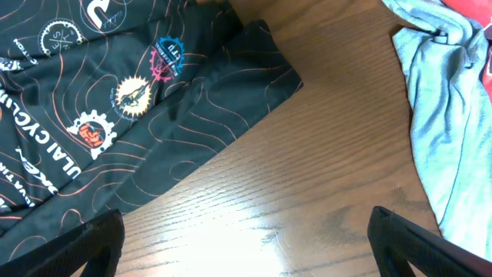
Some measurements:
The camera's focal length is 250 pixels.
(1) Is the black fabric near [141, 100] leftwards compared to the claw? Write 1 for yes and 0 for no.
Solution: 1
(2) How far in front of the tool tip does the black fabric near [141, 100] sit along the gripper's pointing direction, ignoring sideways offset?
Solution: 6.5 inches
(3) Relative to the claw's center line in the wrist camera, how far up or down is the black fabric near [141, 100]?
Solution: up: 0.1 inches
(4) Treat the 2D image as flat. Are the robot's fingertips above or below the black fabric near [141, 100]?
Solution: below
